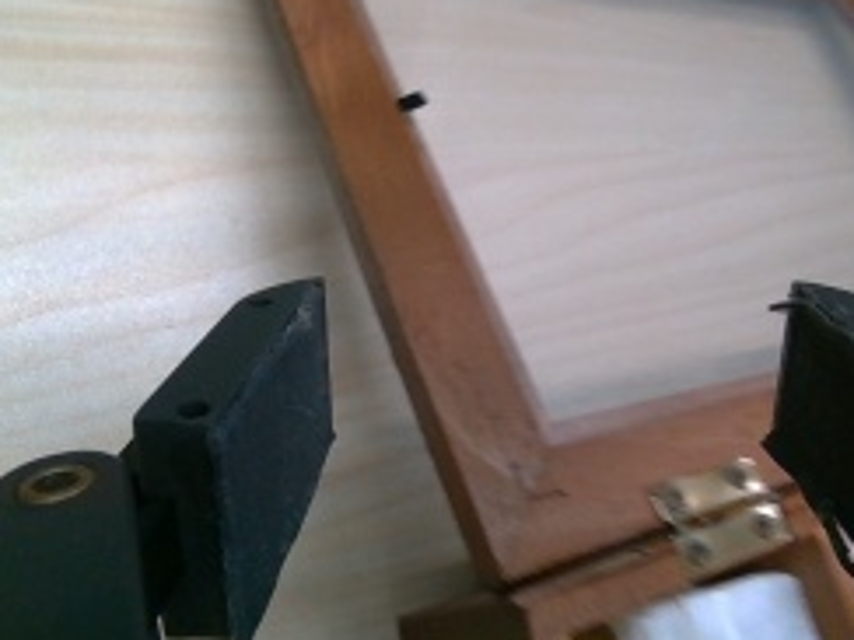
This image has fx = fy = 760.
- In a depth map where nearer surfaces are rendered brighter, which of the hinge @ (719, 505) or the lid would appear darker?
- the lid
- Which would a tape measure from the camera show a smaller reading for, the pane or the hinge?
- the hinge
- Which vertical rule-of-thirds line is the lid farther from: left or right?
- left
